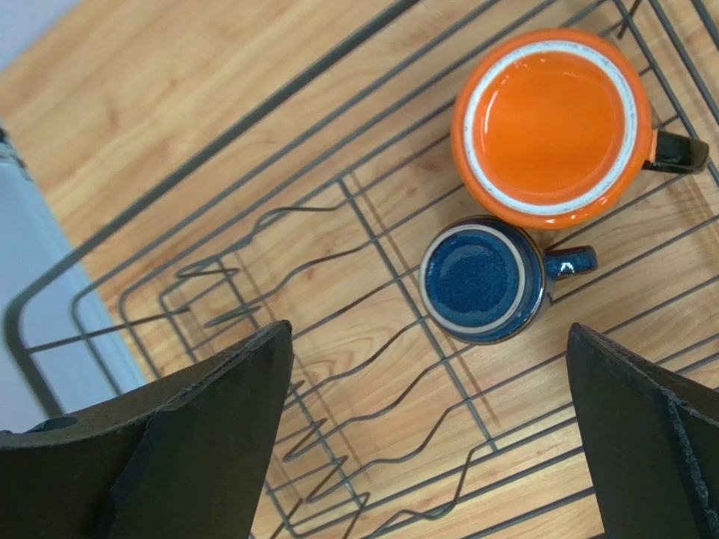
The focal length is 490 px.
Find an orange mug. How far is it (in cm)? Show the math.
Location: (556, 139)
Opposite edges: (457, 169), (643, 88)
Apparent size = √((643 − 457)² + (169 − 88)²) = 203 px
Physical size ≈ 8.0 cm
Distance = focal length × physical size / apparent size = 490 × 8.0 / 203 = 19.3 cm
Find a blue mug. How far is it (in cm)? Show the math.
Location: (489, 274)
Opposite edges: (459, 221), (539, 315)
Apparent size = √((539 − 459)² + (315 − 221)²) = 123 px
Physical size ≈ 5.8 cm
Distance = focal length × physical size / apparent size = 490 × 5.8 / 123 = 23.1 cm
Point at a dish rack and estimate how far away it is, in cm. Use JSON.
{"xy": [346, 489], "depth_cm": 37.1}
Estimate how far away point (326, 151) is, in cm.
33.5
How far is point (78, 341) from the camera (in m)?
0.410
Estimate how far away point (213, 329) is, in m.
0.378
